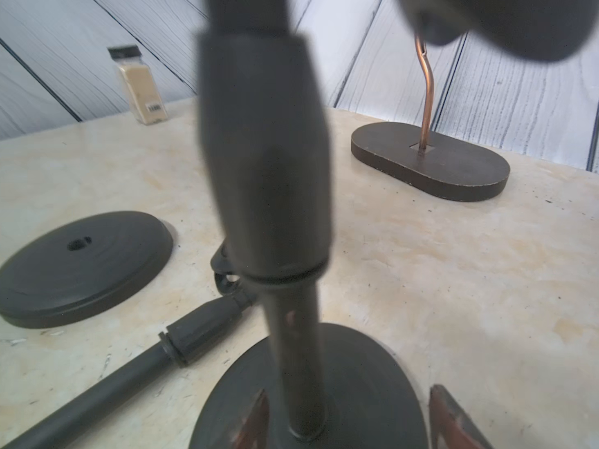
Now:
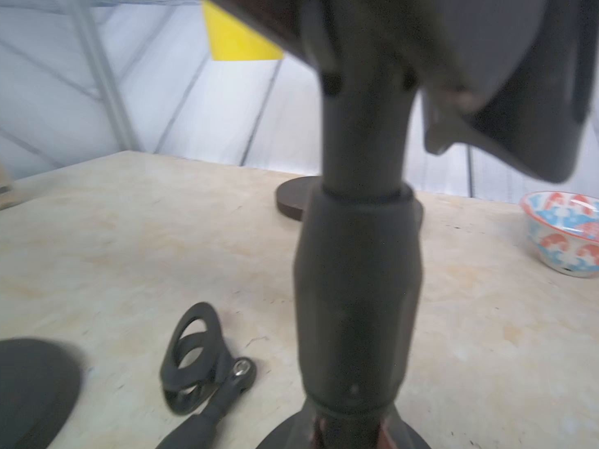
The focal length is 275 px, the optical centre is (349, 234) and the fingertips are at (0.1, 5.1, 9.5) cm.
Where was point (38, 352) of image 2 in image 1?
[151, 223]
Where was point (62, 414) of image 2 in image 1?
[155, 270]
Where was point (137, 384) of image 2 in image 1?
[203, 265]
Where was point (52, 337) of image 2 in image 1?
[163, 218]
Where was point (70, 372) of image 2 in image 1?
[165, 242]
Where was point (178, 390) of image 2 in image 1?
[223, 275]
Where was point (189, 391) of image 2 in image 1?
[233, 279]
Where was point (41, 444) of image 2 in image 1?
[138, 285]
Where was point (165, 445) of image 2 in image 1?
[201, 308]
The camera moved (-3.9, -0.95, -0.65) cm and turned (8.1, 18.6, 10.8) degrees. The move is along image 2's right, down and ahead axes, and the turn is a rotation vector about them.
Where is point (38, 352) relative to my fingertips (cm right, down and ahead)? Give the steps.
In image 1: (151, 223)
Lens distortion: small
With the camera's turn undone = (151, 223) rotated by (-8.1, -18.6, -10.8) degrees = (-33, 329)
Disparity in x = -33 - 38 = -71 px
Pixels from centre = -33 - 349 = -382 px
Depth = (focal length × move right - pixels from centre × move ahead) / disparity = (275 × (-3.9) - (-382) × (-0.65)) / (-71) = (-1072.5 - 248.3) / (-71) = -1320.8 / (-71) = 18.6 cm
Right of the camera ≈ -21.1 cm
Down from the camera ≈ 7.4 cm
Offset = (right, down, depth) - fingertips = (-21.1, 7.4, 18.6) - (0.1, 5.1, 9.5) = (-21.2, 2.3, 9.1) cm
Between the fingers? no
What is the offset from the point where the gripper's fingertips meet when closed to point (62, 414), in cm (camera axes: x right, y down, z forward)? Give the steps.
In image 1: (155, 270)
Lens distortion: small
With the camera's turn undone = (155, 270) rotated by (-8.1, -18.6, -10.8) degrees = (-22, 396)
Disparity in x = -22 - 62 = -84 px
Pixels from centre = -22 - 349 = -371 px
Depth = (focal length × move right - pixels from centre × move ahead) / disparity = (275 × (-3.9) - (-371) × (-0.65)) / (-84) = (-1072.5 - 241.15) / (-84) = -1313.65 / (-84) = 15.6 cm
Right of the camera ≈ -16.4 cm
Down from the camera ≈ 9.5 cm
Offset = (right, down, depth) - fingertips = (-16.4, 9.5, 15.6) - (0.1, 5.1, 9.5) = (-16.5, 4.4, 6.1) cm
Between the fingers? no
